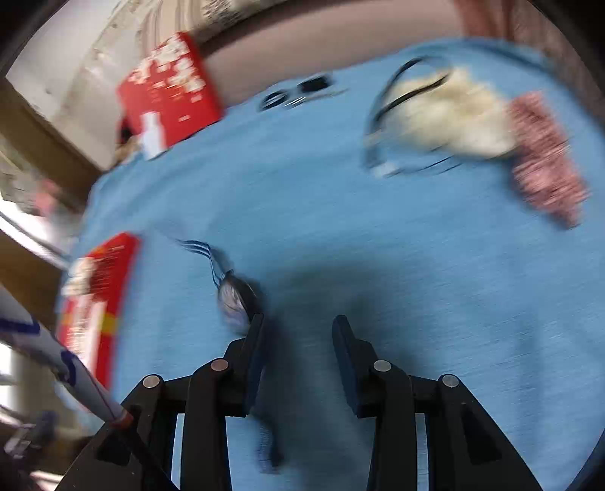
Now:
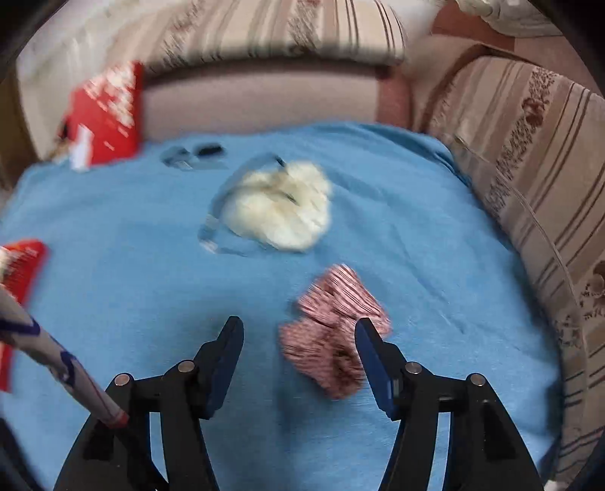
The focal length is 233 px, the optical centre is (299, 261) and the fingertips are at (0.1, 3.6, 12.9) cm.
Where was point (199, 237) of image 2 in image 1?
[360, 164]
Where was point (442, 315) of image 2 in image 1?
out of view
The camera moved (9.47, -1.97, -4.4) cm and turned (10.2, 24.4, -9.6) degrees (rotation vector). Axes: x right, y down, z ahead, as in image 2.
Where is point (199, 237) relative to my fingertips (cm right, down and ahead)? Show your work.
Same point in image 1: (360, 164)
Lens distortion: too large to triangulate
Depth ≈ 24.7 cm
Right of the camera ≈ -11.3 cm
Down from the camera ≈ -2.7 cm
From the fingertips = (right, down, depth) − fingertips = (-11.3, -2.7, 24.7) − (0.1, 3.6, 12.9) = (-11.4, -6.3, 11.8) cm
If I closed now, would that point be between the fingertips? no
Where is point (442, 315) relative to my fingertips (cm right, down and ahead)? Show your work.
Same point in image 1: out of view, so can't triangulate
Depth ≈ 19.2 cm
Right of the camera ≈ 14.0 cm
Down from the camera ≈ 5.4 cm
From the fingertips = (right, down, depth) − fingertips = (14.0, 5.4, 19.2) − (0.1, 3.6, 12.9) = (13.9, 1.8, 6.3) cm
If I closed now, would that point be between the fingertips? no
